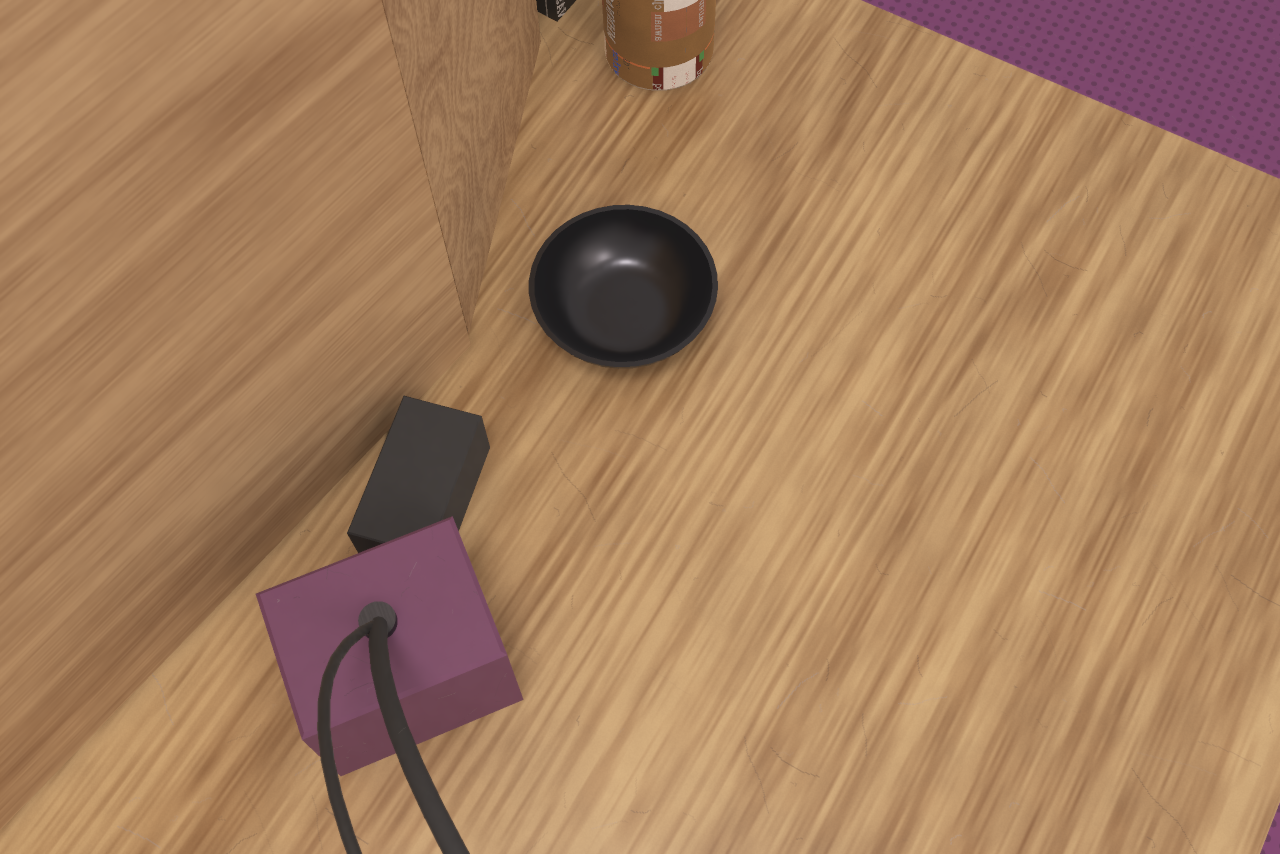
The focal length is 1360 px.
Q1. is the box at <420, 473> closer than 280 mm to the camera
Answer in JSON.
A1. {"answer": false}

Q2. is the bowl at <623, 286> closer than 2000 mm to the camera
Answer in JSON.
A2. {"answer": true}

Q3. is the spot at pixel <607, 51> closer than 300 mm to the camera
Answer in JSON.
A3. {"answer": false}

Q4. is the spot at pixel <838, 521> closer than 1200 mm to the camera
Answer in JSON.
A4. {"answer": true}

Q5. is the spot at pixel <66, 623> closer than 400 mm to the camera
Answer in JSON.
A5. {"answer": false}

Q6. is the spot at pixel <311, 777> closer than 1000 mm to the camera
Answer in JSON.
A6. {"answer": true}

